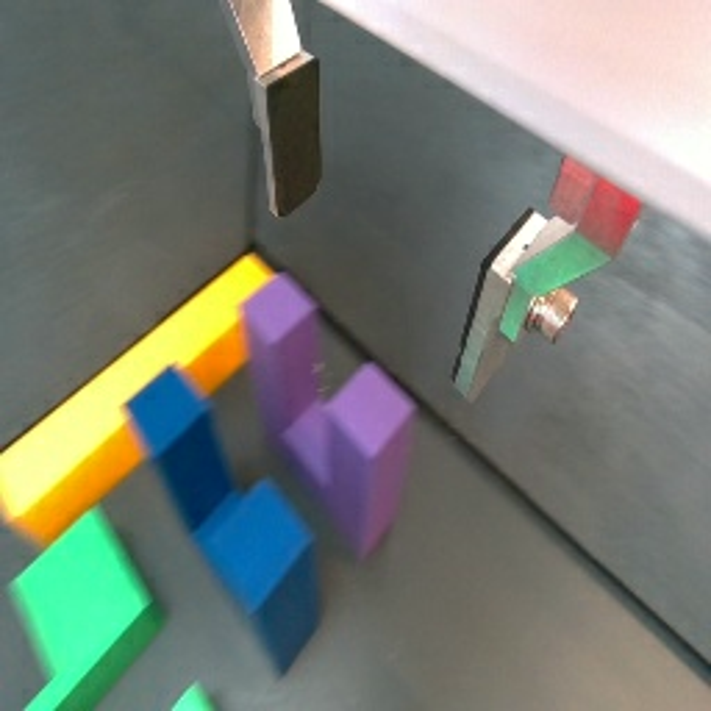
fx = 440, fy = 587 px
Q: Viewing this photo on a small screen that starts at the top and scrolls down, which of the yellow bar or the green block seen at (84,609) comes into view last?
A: the green block
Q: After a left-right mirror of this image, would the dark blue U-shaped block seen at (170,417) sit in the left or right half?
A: right
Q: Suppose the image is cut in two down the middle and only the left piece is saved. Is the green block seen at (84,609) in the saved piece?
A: yes
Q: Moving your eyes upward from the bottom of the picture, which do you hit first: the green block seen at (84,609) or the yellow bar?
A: the green block
